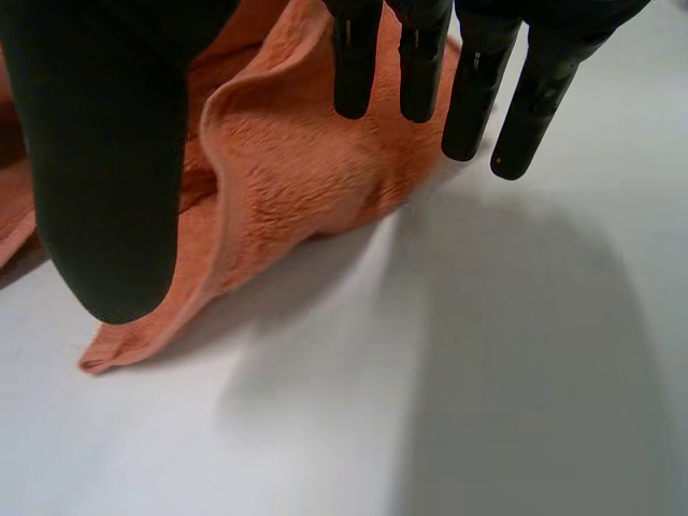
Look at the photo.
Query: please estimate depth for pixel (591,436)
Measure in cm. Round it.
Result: Estimated at 14 centimeters.
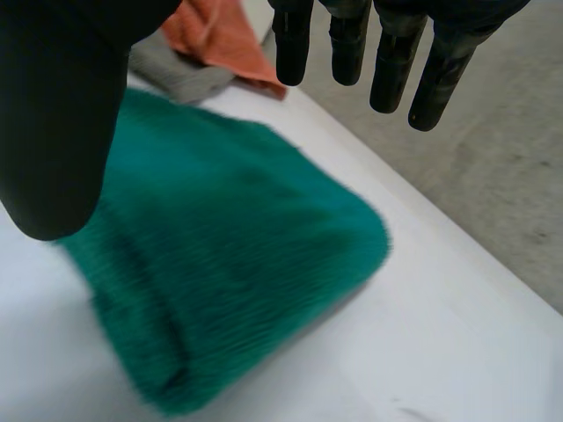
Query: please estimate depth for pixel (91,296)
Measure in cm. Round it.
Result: Estimated at 15 centimeters.
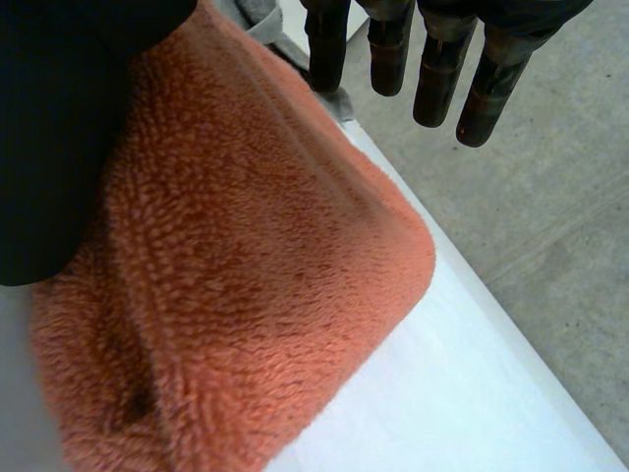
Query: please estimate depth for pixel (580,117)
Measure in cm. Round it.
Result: Estimated at 56 centimeters.
